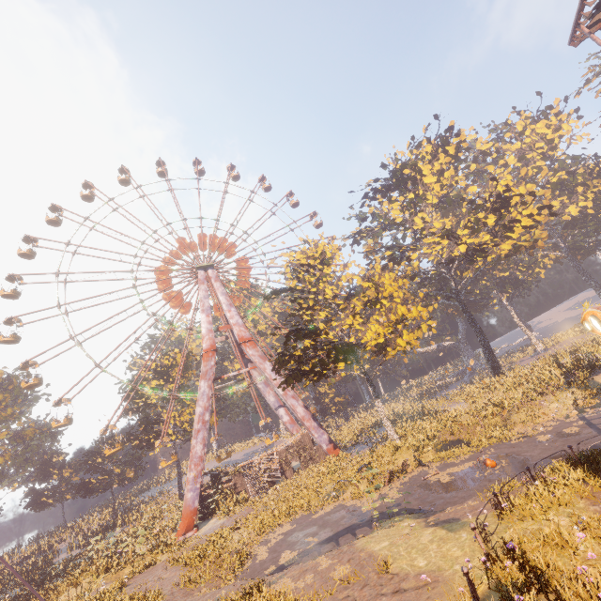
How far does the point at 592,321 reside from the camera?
6641 mm

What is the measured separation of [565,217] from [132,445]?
71.3m

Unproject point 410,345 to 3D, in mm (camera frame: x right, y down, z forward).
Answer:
(8749, 3537, 23828)

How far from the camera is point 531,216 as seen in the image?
29031mm

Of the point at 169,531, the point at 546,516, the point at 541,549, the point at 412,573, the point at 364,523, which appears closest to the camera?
the point at 541,549

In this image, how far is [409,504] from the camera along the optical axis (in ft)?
50.2

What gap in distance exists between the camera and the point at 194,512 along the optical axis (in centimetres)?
2602

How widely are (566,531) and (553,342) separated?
56.0 meters

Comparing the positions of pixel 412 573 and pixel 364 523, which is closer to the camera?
pixel 412 573

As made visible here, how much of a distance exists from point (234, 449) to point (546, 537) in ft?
252

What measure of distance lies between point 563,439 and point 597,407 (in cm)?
546

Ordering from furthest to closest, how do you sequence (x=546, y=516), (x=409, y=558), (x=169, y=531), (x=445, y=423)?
(x=169, y=531), (x=445, y=423), (x=409, y=558), (x=546, y=516)

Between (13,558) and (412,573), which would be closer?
(412,573)

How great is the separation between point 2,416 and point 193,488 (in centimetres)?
4111

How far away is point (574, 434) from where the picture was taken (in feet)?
52.5

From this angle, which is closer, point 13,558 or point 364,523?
point 364,523

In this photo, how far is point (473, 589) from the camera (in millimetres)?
6766

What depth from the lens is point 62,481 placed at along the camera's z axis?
47031mm

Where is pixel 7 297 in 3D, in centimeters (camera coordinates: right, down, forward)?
(-3325, -37, 3416)

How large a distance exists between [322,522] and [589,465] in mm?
13595

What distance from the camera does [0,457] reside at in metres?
42.2

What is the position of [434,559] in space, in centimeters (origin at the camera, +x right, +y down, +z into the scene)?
(413, 799, 928)

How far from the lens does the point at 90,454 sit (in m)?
42.7
